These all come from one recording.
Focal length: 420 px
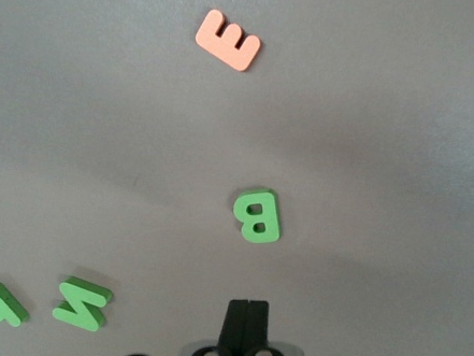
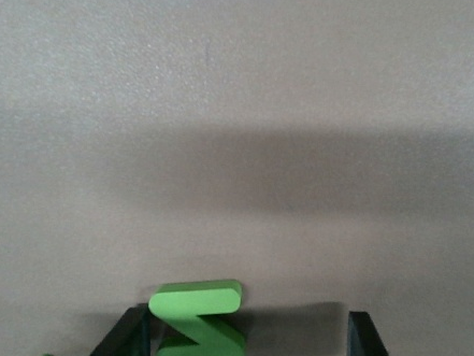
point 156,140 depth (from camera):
0.147 m
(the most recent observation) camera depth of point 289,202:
0.149 m
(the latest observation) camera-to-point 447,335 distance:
0.154 m
